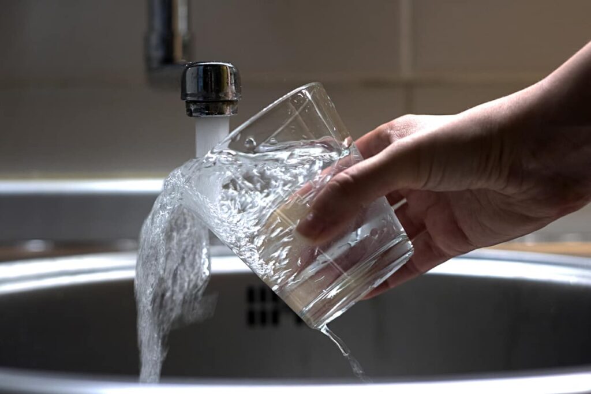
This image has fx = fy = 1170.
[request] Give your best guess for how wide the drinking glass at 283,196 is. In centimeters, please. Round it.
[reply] About 7 centimeters
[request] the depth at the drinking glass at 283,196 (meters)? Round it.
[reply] About 0.54 meters
